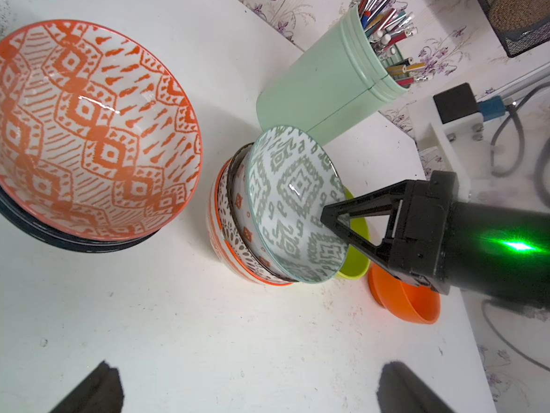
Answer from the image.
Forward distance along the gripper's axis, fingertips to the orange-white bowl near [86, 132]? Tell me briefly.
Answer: Close to 14.4 cm.
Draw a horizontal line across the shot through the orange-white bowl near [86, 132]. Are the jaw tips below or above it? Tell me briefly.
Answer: In the shot, the jaw tips are below the orange-white bowl near [86, 132].
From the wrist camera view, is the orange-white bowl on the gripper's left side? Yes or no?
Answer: yes
